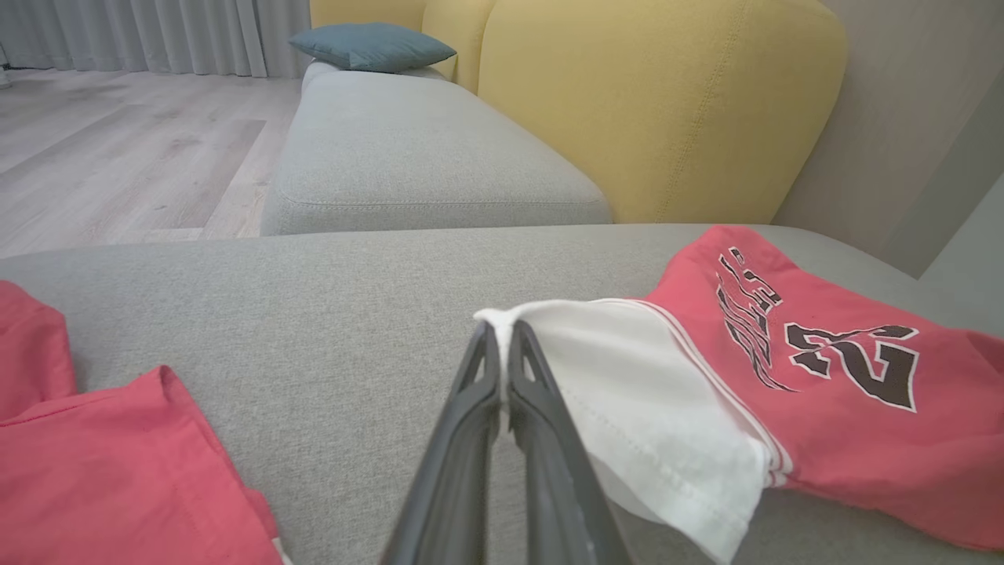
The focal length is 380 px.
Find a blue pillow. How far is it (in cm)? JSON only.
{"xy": [381, 48], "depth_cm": 136.5}
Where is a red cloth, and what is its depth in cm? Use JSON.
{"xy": [123, 491], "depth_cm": 14.3}
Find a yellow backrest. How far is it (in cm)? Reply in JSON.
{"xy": [674, 91], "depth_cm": 57.7}
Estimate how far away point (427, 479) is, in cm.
6.1
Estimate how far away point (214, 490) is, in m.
0.14
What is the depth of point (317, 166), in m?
0.56
